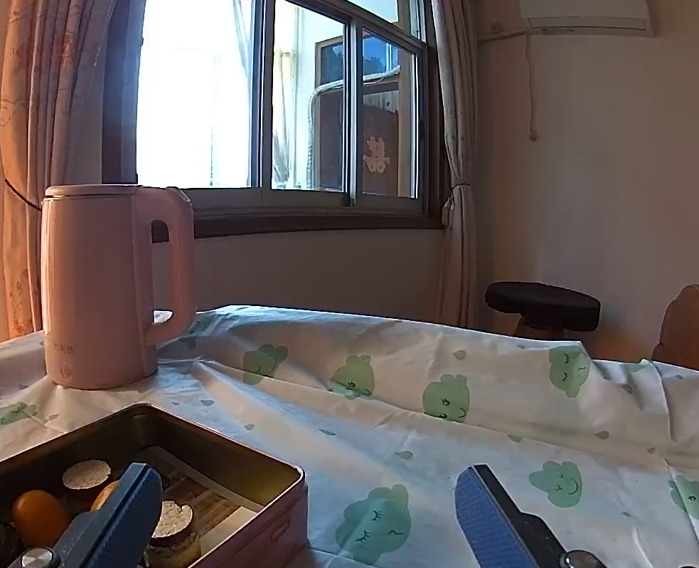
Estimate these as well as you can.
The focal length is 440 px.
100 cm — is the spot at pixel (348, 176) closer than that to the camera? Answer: No
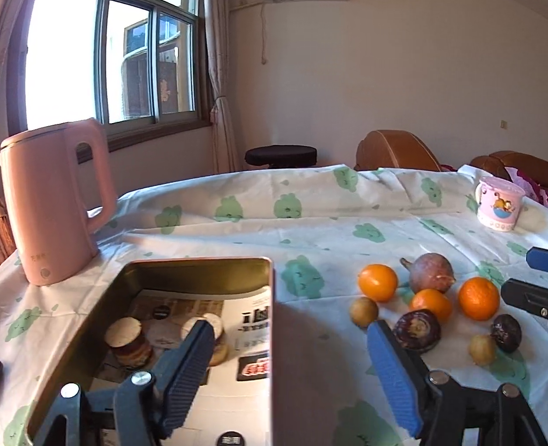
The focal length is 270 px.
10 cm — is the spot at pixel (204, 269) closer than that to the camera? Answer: No
